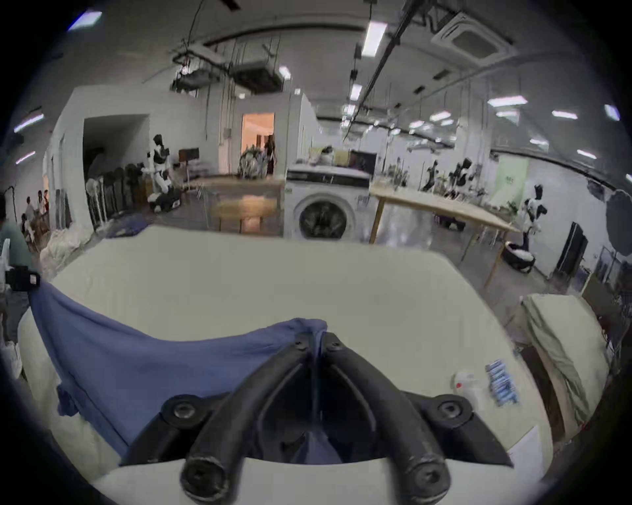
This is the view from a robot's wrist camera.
How far does the camera sit from pixel (314, 134)? Roughly is fine. Don't use digits.
Six hundred seventy-eight centimetres
How far into the scene is pixel (387, 195), counting from the camera? Roughly is fine. Don't use digits.
One hundred twenty-three centimetres
Give me the depth of pixel (336, 125). Roughly is fine. Don't use digits.
Six hundred fifty centimetres
For this image, determine the depth of pixel (429, 376). Roughly is fine. Don't use digits.
Thirty-one centimetres
How far is pixel (203, 105) from me, looking through this camera? Roughly is fine. Don't use digits.
Three hundred ninety-one centimetres
How far from the camera would you say pixel (214, 141) is? Roughly is fine. Don't use digits.
Four hundred fifty-five centimetres
